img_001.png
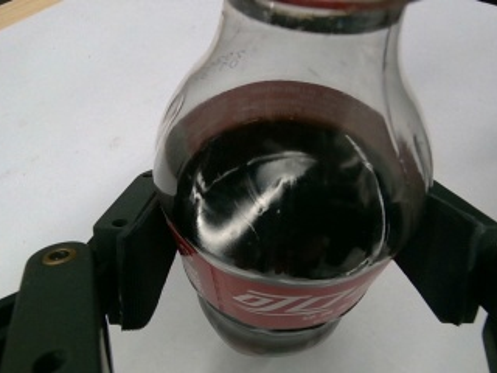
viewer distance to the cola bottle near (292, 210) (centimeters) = 6.9
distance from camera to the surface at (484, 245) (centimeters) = 7.3
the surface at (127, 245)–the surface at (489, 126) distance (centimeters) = 29.4
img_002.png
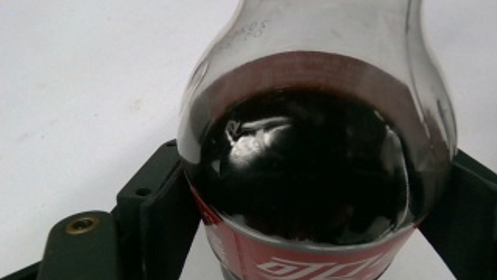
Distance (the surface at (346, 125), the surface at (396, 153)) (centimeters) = 1.2
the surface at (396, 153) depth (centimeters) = 6.8
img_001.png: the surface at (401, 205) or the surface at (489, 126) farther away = surface at (489, 126)
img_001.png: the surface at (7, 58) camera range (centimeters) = 32.1
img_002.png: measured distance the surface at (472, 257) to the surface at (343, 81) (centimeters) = 5.3
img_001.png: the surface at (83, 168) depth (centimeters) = 24.4
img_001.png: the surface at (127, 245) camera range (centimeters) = 7.3
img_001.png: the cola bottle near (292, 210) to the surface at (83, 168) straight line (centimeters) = 21.7
